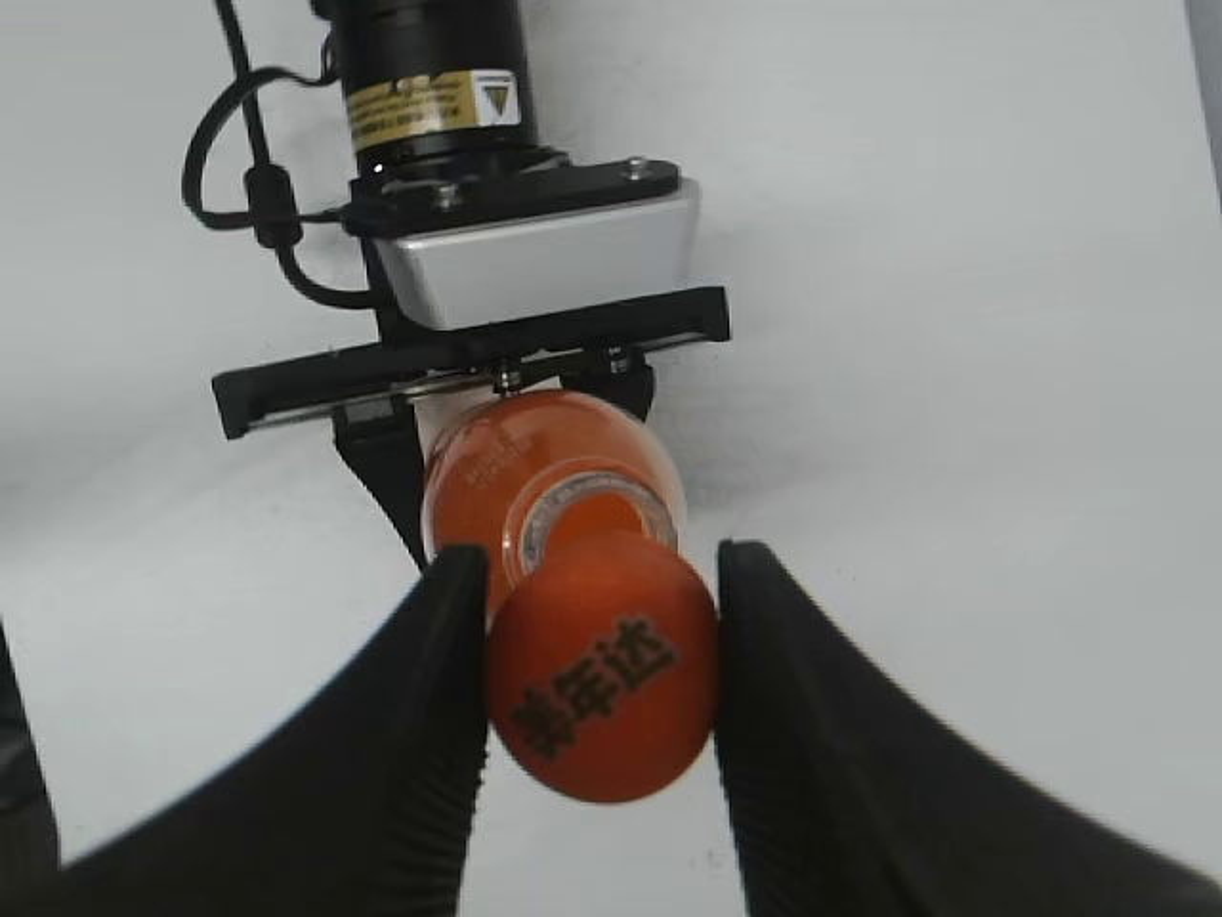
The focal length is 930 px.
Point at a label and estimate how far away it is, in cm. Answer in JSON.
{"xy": [413, 106], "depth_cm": 26.3}
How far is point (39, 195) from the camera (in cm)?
35.5
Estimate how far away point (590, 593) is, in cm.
10.9
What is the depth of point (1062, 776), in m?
0.433
